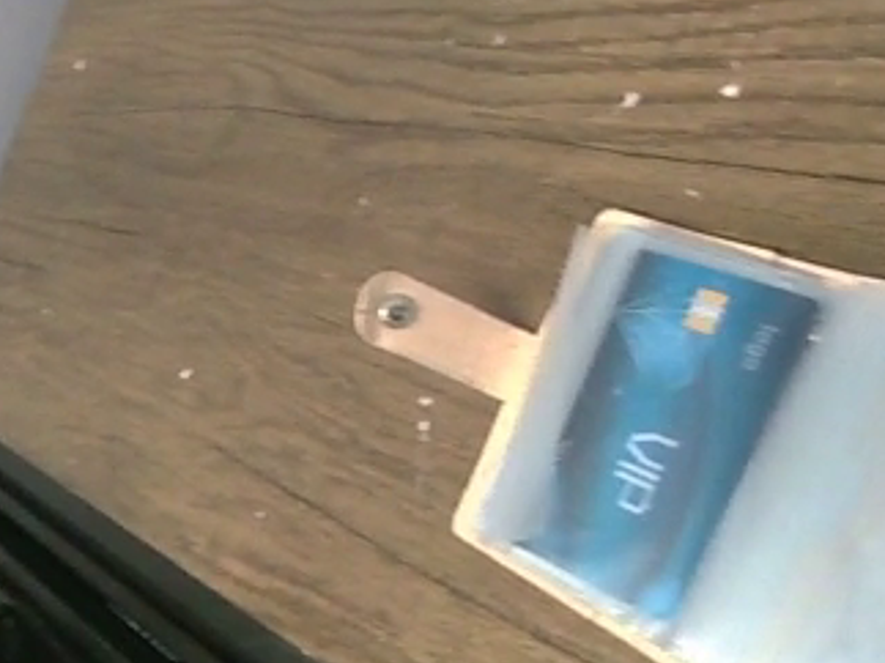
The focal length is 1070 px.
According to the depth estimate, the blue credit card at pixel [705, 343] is 26.7 cm from the camera.
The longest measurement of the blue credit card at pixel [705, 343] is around 8.6 cm.
